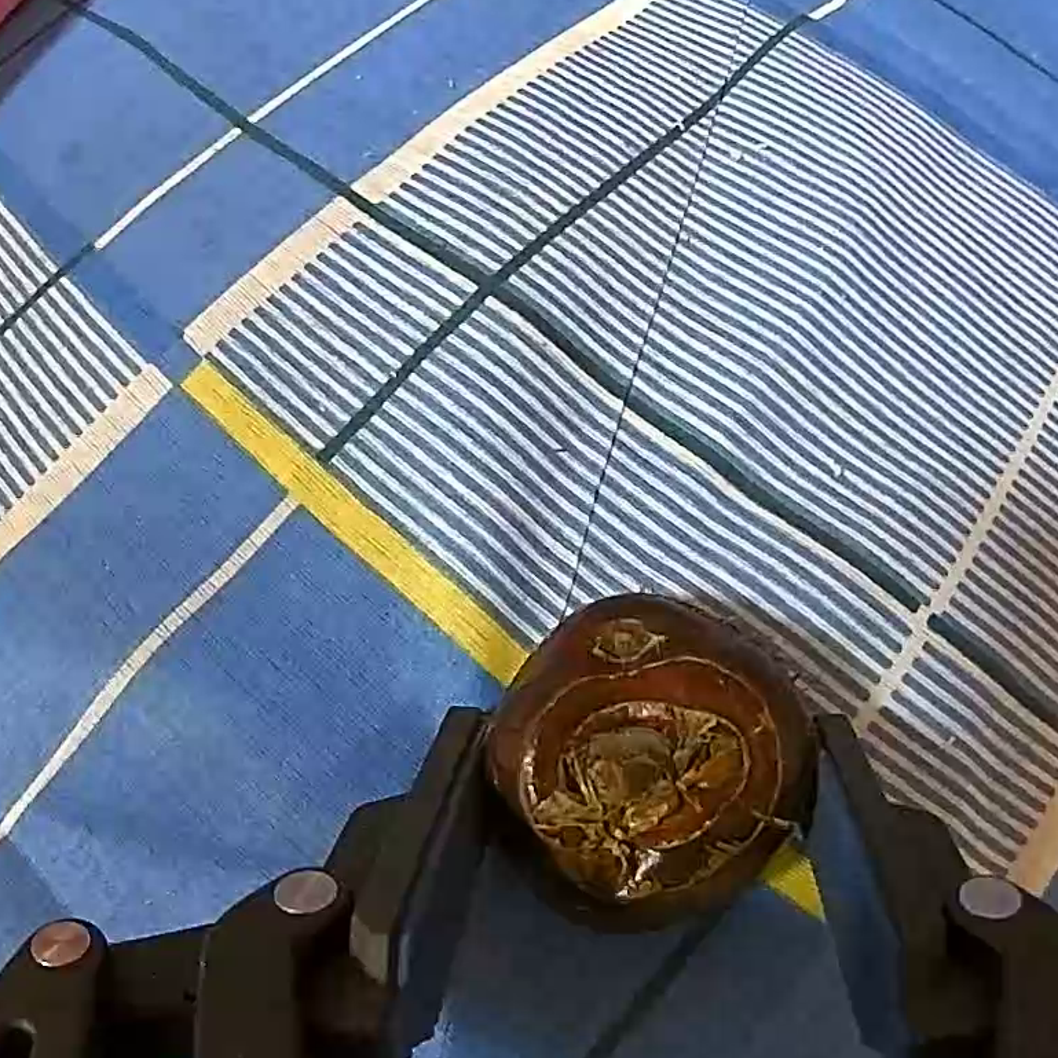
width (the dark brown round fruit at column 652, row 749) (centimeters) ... 4.0
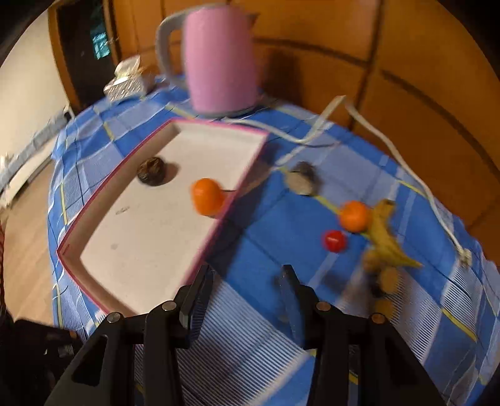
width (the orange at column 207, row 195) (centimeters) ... 3.4
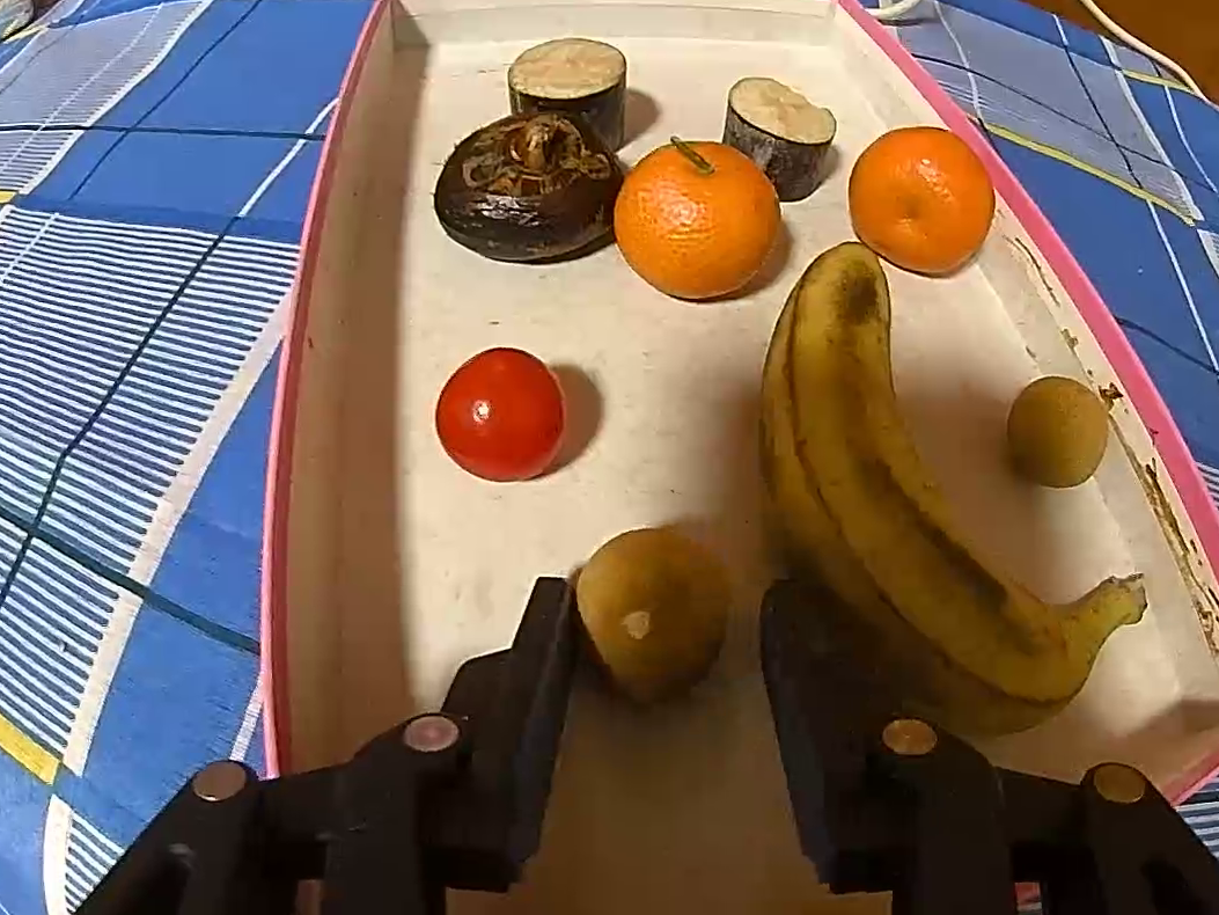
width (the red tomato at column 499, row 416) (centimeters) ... 2.5
